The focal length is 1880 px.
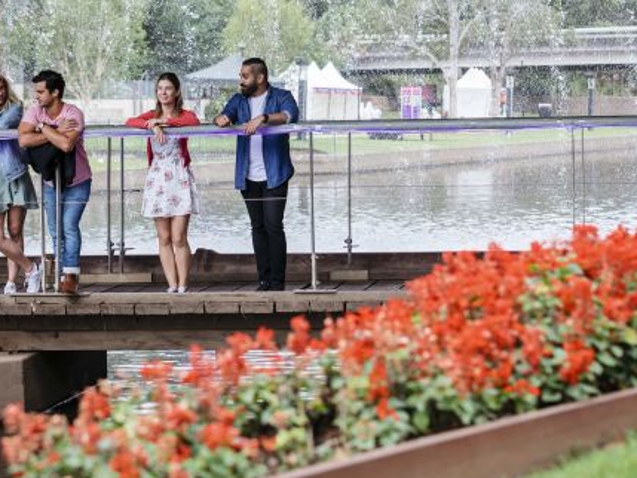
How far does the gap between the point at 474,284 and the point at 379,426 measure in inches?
50.4

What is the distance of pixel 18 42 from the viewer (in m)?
53.8

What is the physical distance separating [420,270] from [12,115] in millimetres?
3487

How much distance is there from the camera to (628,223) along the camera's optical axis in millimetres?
27506

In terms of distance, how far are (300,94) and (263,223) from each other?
126 feet

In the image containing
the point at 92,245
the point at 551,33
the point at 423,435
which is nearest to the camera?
the point at 423,435

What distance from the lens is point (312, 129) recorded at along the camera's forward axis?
43.6 ft

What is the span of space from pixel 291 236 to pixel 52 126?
629 inches

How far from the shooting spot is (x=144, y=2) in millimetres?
56360

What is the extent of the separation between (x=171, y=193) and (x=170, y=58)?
152 ft

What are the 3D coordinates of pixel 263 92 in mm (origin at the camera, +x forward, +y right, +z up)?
(13683, -400, 1066)

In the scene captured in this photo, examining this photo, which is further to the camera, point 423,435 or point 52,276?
point 52,276

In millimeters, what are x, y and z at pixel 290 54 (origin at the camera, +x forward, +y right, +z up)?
(56216, -845, 5535)

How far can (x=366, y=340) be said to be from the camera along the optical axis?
298 inches

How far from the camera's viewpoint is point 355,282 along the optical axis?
14622 millimetres

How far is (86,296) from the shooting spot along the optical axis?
526 inches

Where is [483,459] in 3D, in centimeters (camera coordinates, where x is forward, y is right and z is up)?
(708, 62, -83)

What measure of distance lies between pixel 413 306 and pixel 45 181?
235 inches

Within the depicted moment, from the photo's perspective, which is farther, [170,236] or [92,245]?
[92,245]

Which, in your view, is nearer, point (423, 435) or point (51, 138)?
point (423, 435)

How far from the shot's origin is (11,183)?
14.3m

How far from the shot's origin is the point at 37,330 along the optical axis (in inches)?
543

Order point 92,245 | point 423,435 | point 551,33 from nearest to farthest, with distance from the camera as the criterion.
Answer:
point 423,435, point 92,245, point 551,33
